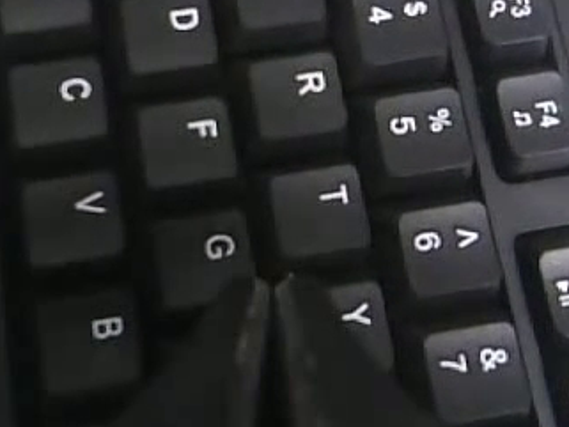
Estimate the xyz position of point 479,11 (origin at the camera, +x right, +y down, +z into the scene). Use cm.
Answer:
(3.2, -3.4, 14.5)

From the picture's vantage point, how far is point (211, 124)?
0.455ft

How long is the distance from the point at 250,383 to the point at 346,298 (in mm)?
50

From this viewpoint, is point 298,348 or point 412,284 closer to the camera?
point 298,348

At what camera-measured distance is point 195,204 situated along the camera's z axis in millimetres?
138

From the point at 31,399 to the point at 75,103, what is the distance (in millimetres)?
45

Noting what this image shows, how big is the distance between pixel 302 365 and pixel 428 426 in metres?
0.016

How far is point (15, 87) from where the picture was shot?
0.137 metres

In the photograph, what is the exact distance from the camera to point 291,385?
0.089 m

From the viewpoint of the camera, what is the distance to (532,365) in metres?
0.140

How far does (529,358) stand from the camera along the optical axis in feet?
0.458

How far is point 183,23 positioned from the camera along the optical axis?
14.1 centimetres

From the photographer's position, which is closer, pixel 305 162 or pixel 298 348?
pixel 298 348

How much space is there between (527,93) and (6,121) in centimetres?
8.4

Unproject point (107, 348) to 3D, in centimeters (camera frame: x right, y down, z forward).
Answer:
(-2.7, 2.0, 13.3)

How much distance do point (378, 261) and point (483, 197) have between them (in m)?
0.020

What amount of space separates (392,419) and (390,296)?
0.058 meters

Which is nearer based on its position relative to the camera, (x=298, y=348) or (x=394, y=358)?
(x=298, y=348)

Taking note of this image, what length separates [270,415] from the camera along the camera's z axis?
10.4 cm

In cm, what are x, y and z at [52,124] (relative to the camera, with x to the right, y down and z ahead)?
(-3.7, -1.4, 13.6)

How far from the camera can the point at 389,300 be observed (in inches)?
5.47
